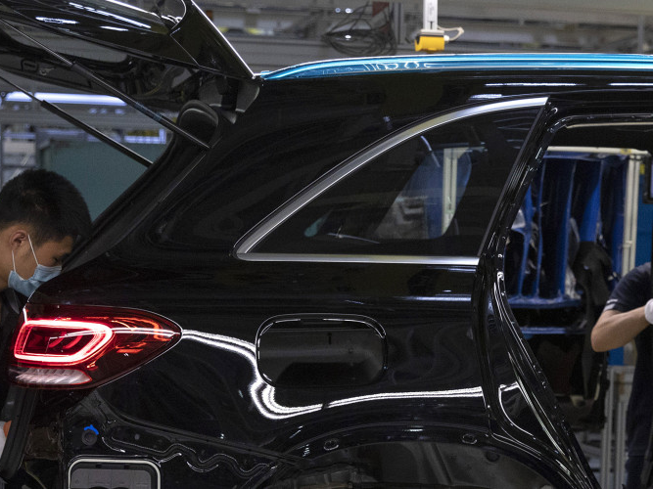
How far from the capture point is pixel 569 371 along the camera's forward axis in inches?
183

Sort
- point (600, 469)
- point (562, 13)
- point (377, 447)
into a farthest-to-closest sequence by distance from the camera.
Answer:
point (562, 13)
point (600, 469)
point (377, 447)

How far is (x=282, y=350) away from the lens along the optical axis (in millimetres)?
1491

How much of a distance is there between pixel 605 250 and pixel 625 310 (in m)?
1.64

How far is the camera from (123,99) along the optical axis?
1701mm

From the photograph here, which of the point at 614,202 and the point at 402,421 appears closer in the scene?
the point at 402,421

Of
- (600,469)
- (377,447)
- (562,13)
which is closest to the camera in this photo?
(377,447)

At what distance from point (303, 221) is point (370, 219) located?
11cm

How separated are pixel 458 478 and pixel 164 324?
0.51 meters

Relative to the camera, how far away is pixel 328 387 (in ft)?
4.87

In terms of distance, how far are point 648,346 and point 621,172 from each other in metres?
1.86

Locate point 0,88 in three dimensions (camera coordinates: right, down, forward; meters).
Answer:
(-0.71, -0.34, 2.20)

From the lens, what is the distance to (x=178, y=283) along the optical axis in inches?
59.9

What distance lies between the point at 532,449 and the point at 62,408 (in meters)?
0.73

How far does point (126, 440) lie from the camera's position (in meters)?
1.50

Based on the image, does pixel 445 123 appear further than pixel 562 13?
No

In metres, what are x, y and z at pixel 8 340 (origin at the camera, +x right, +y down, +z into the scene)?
(-0.53, 0.16, 1.67)

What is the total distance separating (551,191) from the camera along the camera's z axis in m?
4.72

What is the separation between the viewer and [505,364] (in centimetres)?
153

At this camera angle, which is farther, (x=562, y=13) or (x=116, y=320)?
(x=562, y=13)

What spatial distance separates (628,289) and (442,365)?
1.88 meters

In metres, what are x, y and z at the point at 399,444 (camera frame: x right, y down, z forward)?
(0.11, 0.31, 1.49)

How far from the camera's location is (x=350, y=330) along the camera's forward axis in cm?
150
